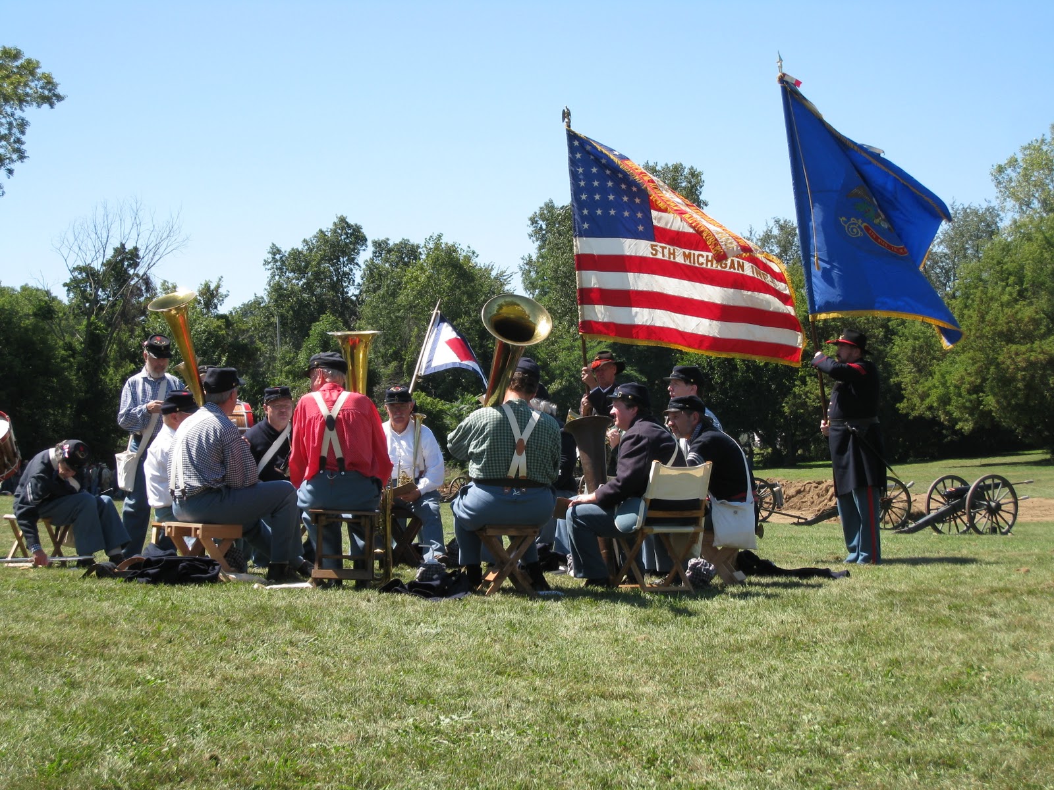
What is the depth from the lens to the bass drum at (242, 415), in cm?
971.1
